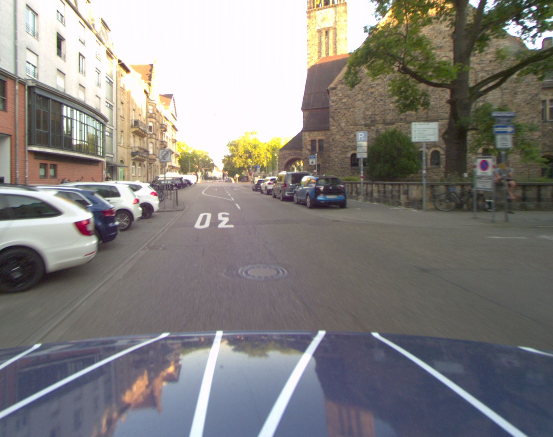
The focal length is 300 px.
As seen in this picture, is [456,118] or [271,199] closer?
[456,118]

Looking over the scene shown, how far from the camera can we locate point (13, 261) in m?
3.58

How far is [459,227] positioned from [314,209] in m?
5.87

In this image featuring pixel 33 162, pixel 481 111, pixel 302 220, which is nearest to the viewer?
pixel 302 220

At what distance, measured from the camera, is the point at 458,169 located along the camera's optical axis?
17.8 m

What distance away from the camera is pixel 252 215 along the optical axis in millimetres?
13634

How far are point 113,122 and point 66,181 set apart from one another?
44.5 feet

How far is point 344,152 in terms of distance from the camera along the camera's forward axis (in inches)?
1264

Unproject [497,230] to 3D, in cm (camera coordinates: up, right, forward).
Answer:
(-24, 652, 1080)

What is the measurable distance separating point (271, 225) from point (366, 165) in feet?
93.5

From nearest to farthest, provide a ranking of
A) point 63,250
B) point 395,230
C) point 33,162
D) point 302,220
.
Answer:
point 63,250 → point 395,230 → point 302,220 → point 33,162

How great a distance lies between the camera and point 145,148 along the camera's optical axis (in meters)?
39.3

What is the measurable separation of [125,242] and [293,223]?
5.85 metres

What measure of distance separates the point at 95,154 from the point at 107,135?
715 centimetres

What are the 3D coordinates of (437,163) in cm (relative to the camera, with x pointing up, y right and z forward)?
(636, 1727, 3712)

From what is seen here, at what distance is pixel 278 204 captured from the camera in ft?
62.0

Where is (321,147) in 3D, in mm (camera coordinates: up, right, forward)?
(8119, 4849, 35186)

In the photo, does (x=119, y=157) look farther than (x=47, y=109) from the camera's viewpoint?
Yes

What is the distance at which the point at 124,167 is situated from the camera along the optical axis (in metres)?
35.5

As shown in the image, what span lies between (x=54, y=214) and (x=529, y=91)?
3558cm

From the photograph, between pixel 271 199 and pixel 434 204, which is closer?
pixel 434 204

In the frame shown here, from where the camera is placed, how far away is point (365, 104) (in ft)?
102

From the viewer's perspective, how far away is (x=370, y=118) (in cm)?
3111
